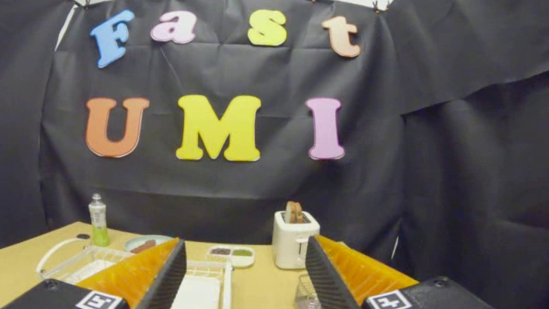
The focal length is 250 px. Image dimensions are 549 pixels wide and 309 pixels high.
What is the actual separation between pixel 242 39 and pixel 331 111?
558mm

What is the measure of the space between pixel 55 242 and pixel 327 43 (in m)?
1.524

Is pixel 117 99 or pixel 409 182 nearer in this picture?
pixel 117 99

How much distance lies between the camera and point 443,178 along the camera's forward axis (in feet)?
2.556

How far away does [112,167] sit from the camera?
887 millimetres

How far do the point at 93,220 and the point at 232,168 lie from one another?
1.942ft

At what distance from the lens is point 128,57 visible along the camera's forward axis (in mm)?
919

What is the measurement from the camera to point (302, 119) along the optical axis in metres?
1.046

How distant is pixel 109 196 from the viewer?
0.880 metres

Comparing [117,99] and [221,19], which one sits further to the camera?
[221,19]

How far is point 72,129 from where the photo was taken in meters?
0.832

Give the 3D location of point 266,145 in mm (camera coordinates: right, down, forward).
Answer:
(-34, -43, 1023)

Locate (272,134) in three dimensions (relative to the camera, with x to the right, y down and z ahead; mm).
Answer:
(-6, -95, 1029)

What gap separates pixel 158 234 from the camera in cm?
91.2

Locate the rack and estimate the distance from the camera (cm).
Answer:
(203, 300), 43.9 cm

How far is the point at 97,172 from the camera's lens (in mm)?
867

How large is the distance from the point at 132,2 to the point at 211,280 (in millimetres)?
1497
